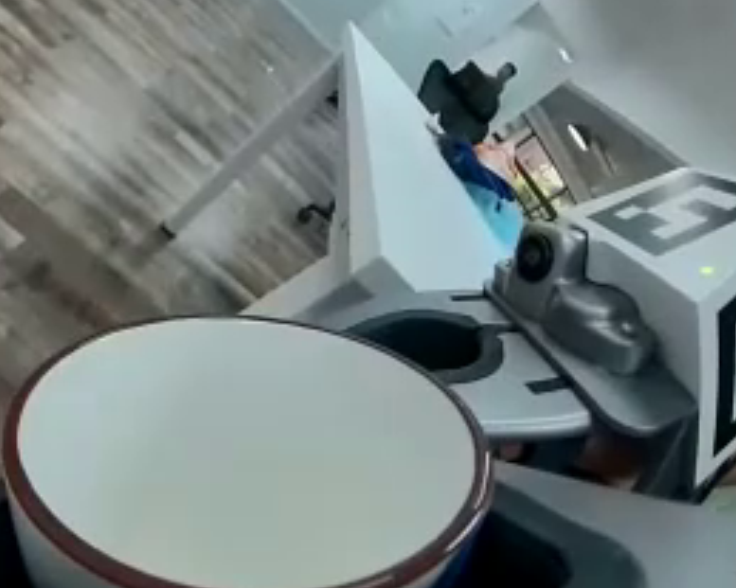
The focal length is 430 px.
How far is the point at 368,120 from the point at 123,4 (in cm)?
202.4

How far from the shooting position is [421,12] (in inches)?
183.12

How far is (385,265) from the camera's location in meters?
0.25

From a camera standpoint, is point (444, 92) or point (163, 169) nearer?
point (163, 169)

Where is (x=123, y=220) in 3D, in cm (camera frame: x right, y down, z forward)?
(-66.9, -20.3, 104.3)

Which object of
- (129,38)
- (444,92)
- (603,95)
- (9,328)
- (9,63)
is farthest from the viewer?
(603,95)

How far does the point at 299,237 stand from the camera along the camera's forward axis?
186.0 cm

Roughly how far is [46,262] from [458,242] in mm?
873

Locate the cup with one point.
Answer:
[248, 481]

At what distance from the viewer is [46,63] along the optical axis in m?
1.01

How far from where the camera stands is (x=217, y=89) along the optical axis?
1900 mm

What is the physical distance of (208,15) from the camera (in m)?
2.36

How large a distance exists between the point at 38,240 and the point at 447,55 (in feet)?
17.61

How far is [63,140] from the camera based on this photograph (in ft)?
3.15

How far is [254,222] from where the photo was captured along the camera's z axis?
1604 mm

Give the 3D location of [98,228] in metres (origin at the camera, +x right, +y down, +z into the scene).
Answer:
(-0.693, -0.166, 0.955)

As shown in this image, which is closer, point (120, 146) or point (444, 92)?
point (120, 146)

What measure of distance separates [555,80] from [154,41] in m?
5.20
